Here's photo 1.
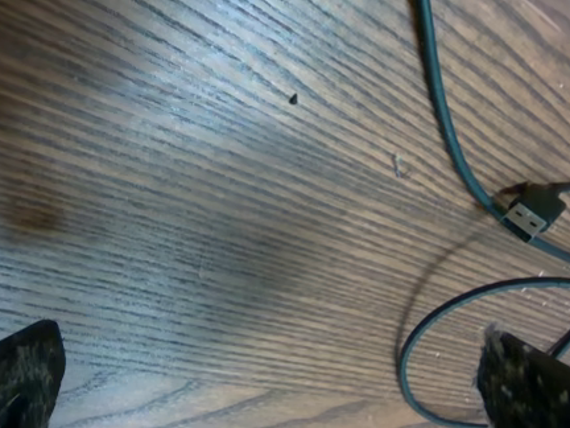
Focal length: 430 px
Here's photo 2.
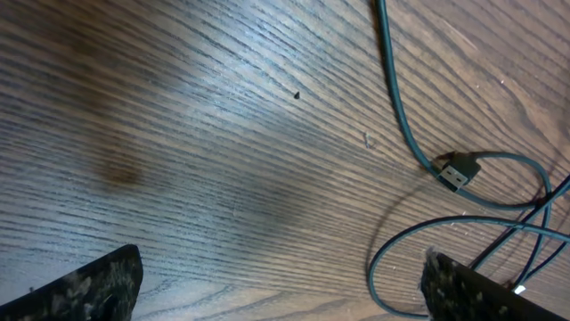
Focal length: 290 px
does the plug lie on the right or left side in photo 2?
Right.
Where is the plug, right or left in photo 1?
Right.
